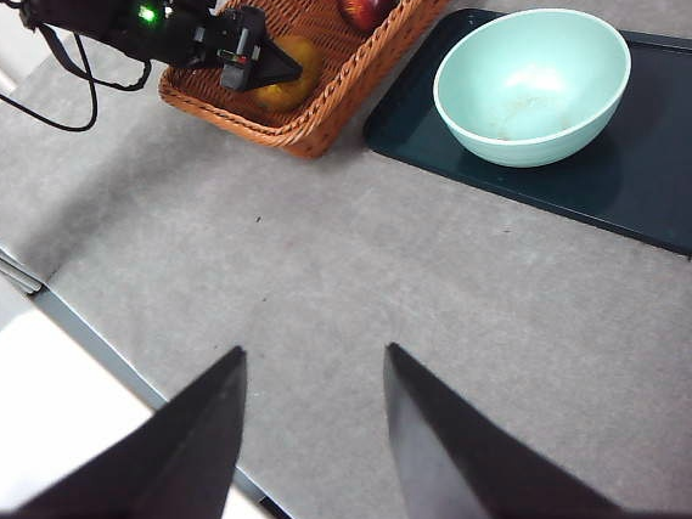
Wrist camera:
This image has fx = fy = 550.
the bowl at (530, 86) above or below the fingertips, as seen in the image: above
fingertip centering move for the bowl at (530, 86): 16.4 centimeters right; 2.4 centimeters up
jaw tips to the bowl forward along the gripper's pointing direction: 32.2 centimeters
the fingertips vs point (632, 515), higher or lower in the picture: higher
